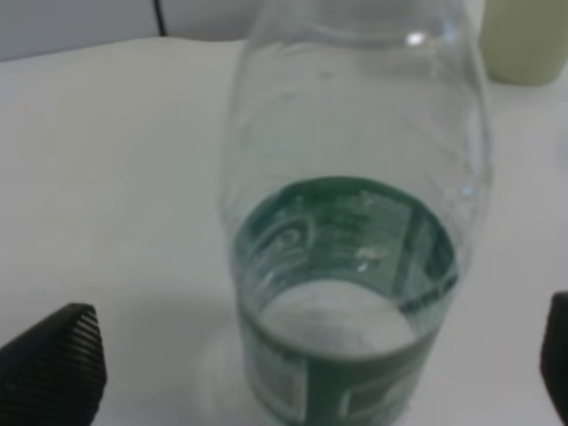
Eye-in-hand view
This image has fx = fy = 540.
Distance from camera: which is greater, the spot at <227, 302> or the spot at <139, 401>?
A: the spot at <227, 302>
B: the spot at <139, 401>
A

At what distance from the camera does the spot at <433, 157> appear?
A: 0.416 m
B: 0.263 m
B

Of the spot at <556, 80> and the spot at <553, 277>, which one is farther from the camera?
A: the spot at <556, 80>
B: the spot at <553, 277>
A

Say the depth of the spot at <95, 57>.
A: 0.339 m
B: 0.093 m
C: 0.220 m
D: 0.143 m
A

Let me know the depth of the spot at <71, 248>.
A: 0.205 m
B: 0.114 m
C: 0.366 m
A

